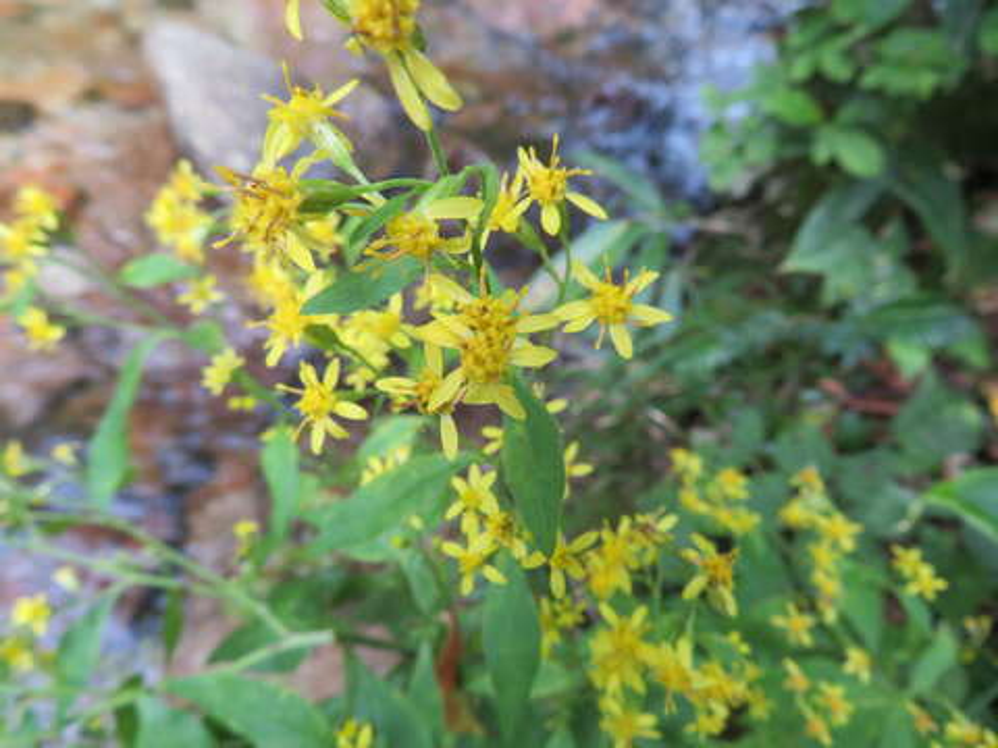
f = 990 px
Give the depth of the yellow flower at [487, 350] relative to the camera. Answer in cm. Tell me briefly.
14.7 centimetres or so.
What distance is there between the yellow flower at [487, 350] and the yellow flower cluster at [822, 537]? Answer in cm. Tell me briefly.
They're about 15.5 centimetres apart.
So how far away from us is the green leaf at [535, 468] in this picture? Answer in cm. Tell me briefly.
About 15.0 centimetres from the camera.
